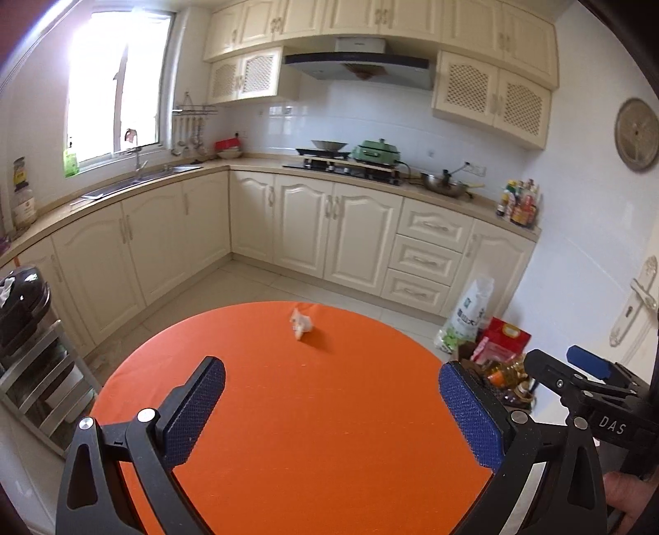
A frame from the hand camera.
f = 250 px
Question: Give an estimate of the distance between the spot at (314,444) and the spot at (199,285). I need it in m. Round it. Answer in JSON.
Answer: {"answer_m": 1.8}

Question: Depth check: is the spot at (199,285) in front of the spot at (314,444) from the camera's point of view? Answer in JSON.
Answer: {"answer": false}

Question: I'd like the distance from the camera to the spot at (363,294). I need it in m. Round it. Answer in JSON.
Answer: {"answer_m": 1.9}

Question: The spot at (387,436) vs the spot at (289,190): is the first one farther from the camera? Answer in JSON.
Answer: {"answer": false}

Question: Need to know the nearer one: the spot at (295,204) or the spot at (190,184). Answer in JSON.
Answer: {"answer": "spot at (190,184)"}

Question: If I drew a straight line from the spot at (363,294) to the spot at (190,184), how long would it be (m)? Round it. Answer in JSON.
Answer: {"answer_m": 1.5}

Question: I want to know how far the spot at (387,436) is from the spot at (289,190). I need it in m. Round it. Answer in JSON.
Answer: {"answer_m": 1.7}

